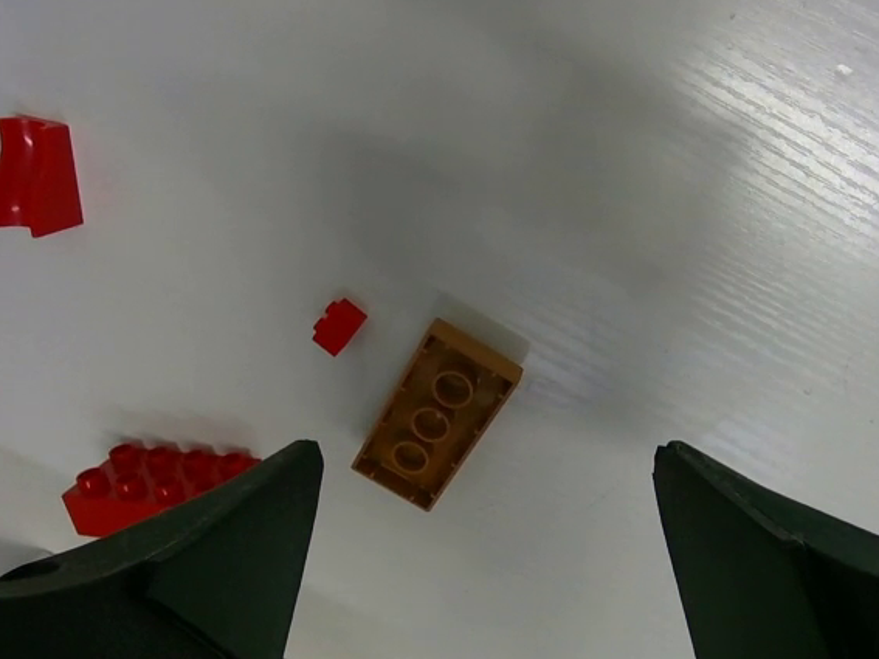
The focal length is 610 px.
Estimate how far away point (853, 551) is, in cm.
7.8
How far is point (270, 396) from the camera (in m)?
0.218
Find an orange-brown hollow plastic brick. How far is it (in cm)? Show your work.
Pixel: (458, 382)
Edges: (394, 392), (477, 441)
Size in pixels = sqrt((477 - 394)^2 + (441 - 392)^2) = 96 px
True size ≈ 3.1 cm
Depth = focal length * true size / size in pixels = 610 * 3.1 / 96 = 19.7 cm
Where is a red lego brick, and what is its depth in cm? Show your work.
Pixel: (33, 185)
Edges: (37, 118), (37, 236)
Size in pixels = 236 - 118 = 118 px
True size ≈ 3.5 cm
Depth = focal length * true size / size in pixels = 610 * 3.5 / 118 = 18.1 cm
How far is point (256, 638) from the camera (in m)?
0.106
